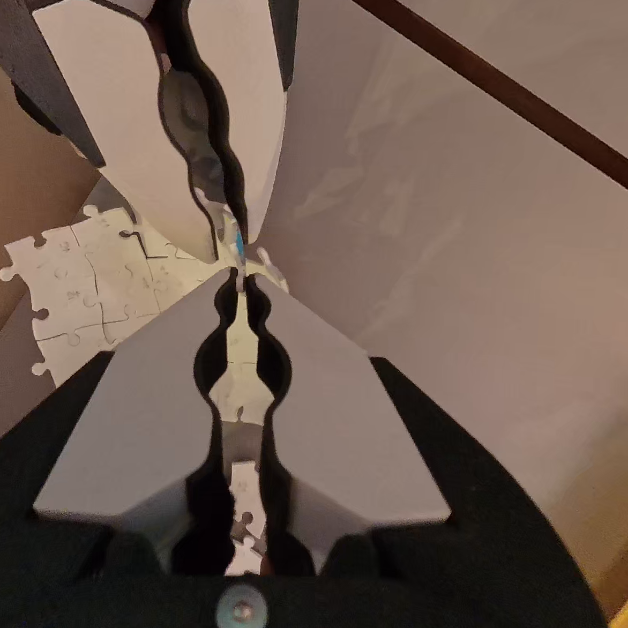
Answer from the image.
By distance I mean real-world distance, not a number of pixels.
d(point <218, 143>, point <436, 366>) = 13.0 centimeters
d(point <369, 395>, point <440, 331>) = 11.9 centimeters
d(point <258, 413>, point <127, 193>) = 11.9 centimeters
distance camera to point <440, 331> = 19.9 centimeters
depth to point <436, 366> = 20.0 centimeters
point <369, 395> camera distance = 8.8 centimeters
